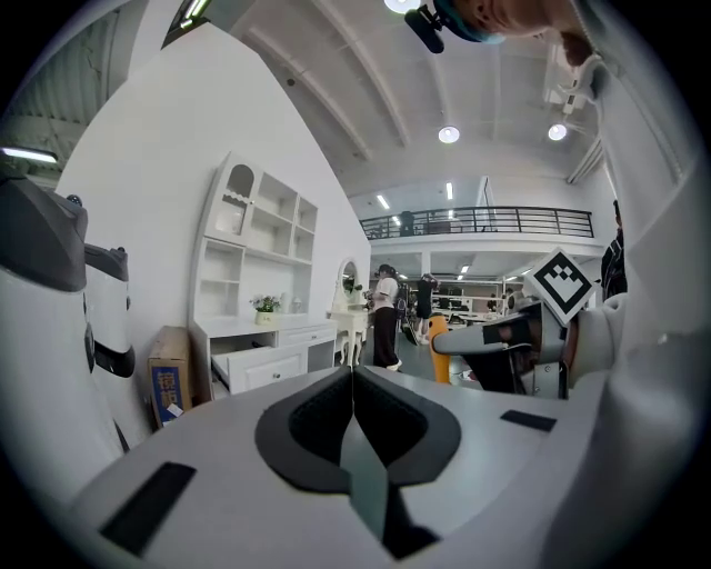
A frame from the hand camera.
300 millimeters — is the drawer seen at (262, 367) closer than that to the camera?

No

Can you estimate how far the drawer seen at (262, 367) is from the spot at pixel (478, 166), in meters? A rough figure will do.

6.91 meters

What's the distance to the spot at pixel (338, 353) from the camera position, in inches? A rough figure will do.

94 inches

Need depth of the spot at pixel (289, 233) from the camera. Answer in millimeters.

1417 millimeters

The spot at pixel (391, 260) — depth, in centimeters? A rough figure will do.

535 centimeters

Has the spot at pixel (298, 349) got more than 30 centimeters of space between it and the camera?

Yes

